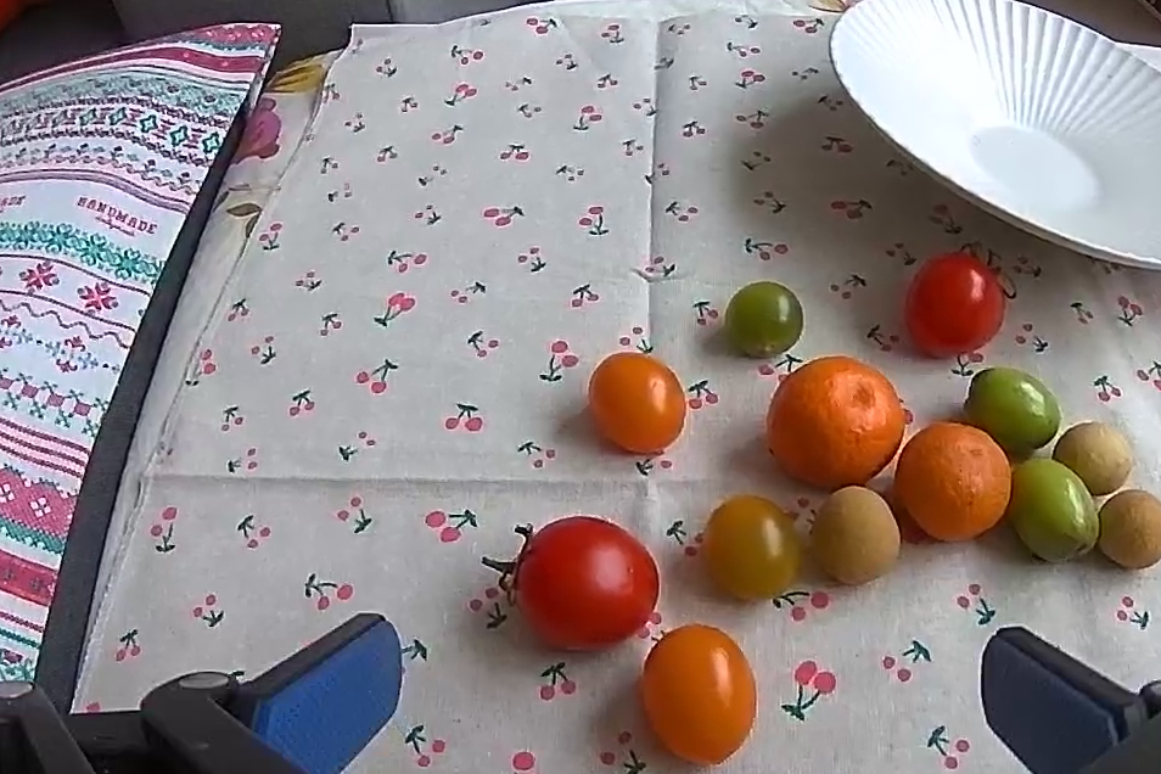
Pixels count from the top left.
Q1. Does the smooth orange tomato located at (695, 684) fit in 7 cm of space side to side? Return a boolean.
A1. true

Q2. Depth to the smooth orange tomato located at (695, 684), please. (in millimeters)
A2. 226 mm

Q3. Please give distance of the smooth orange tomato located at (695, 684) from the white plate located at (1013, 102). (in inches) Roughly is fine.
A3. 13 in

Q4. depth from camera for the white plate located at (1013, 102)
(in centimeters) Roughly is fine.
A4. 41 cm

